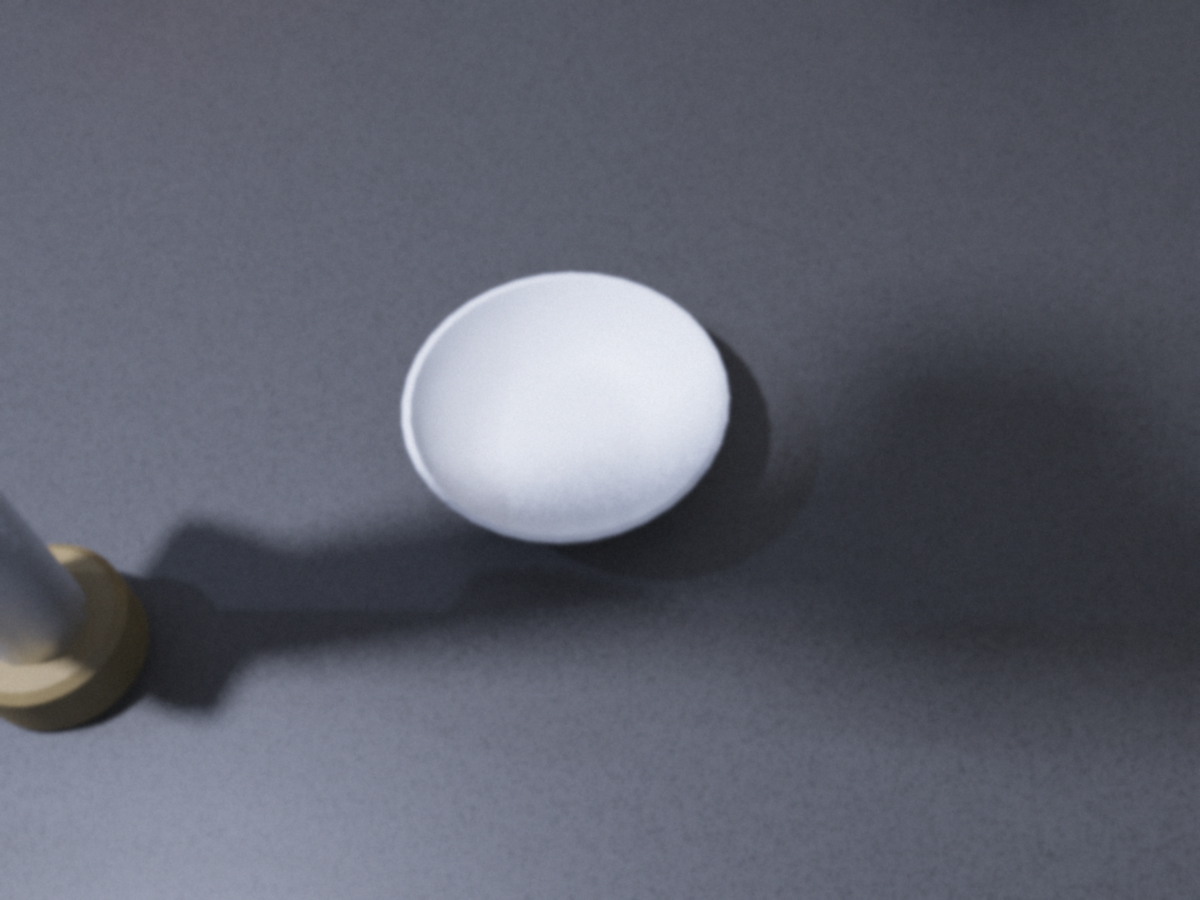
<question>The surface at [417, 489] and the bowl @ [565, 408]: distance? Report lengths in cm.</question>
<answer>7.9 cm.</answer>
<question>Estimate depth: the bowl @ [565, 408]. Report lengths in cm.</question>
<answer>62.4 cm.</answer>
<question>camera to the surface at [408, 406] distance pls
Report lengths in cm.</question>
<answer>59.0 cm.</answer>
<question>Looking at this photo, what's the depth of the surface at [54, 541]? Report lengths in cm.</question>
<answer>60.1 cm.</answer>
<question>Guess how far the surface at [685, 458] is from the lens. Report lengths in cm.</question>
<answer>59.1 cm.</answer>
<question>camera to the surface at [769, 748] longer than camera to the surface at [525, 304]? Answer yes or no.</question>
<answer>No.</answer>
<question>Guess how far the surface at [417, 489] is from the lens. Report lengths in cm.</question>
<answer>60.8 cm.</answer>
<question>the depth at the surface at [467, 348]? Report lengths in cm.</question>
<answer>62.3 cm.</answer>
